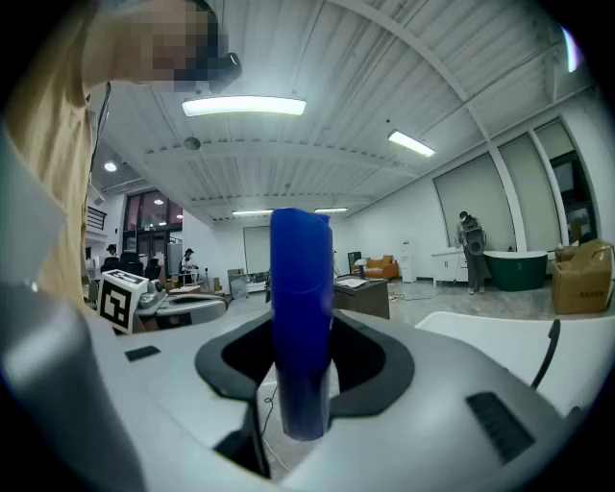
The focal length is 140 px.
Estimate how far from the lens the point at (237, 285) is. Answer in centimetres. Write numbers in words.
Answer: four hundred forty-six centimetres
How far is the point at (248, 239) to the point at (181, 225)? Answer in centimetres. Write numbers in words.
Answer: two hundred ninety-six centimetres
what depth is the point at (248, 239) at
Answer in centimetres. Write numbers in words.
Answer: five hundred twenty-four centimetres
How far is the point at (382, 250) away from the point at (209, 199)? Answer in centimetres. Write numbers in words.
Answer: five hundred thirty-six centimetres
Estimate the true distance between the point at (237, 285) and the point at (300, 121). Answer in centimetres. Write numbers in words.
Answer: four hundred seventy-seven centimetres
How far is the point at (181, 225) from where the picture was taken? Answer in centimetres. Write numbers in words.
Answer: four hundred seventy-two centimetres
